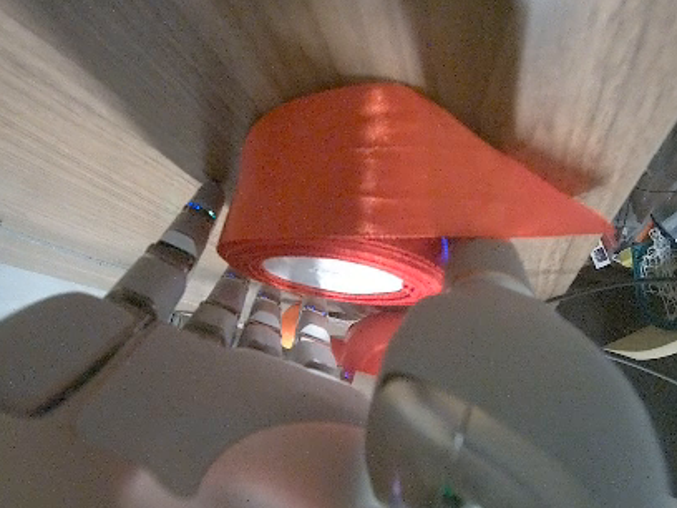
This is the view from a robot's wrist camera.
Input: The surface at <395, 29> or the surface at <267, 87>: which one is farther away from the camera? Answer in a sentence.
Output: The surface at <267, 87> sits farther back.
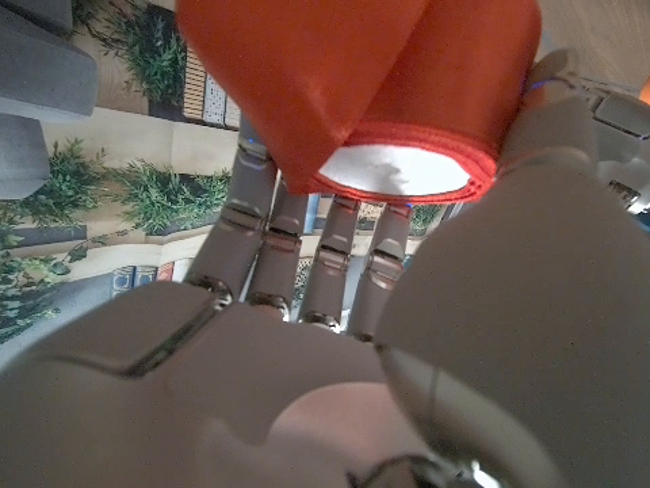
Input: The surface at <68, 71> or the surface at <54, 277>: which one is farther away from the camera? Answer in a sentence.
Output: The surface at <54, 277> sits farther back.
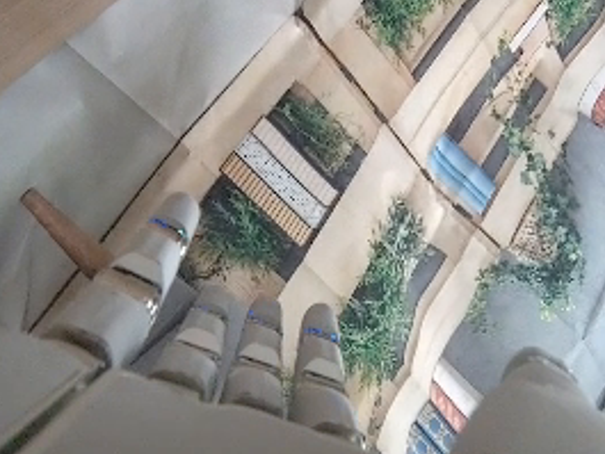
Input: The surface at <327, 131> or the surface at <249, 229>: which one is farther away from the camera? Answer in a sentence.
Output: The surface at <327, 131> sits farther back.
